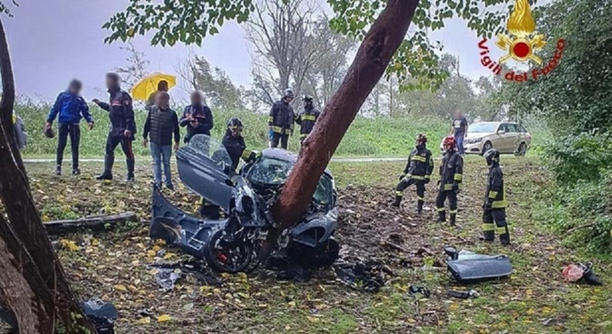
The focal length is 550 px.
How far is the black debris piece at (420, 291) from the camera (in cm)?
653.9
